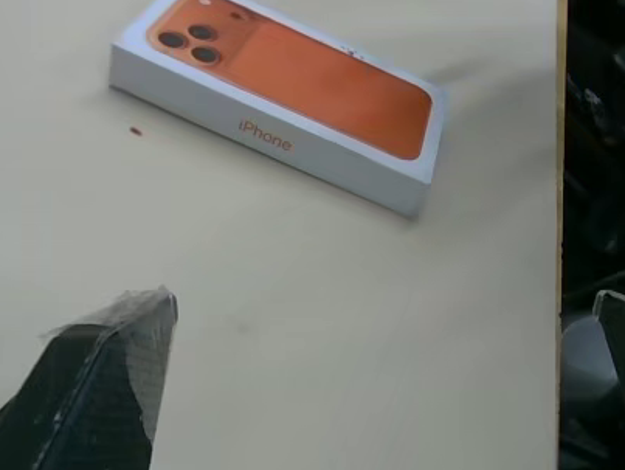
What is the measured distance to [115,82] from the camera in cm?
30.5

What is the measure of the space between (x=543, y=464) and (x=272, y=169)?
0.182 m

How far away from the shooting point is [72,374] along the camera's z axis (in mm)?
69

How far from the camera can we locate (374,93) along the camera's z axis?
1.095 feet

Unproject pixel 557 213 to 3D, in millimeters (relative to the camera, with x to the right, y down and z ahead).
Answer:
(145, -13, 359)

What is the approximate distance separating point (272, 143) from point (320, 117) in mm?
27

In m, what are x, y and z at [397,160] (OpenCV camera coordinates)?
(0.042, -0.036, 0.305)

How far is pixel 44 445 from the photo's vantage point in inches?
2.37

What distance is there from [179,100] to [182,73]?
15 mm

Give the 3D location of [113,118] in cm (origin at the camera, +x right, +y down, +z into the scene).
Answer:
(-9.5, -5.6, 29.8)

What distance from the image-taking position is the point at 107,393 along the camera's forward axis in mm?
72

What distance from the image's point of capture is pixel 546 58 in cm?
50.2

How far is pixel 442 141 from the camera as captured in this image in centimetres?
36.6

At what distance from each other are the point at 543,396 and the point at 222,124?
197mm

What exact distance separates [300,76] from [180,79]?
0.063 m

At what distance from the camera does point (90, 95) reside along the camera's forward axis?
11.99 inches

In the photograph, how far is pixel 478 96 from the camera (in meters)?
0.413

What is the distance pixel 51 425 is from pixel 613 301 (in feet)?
0.278
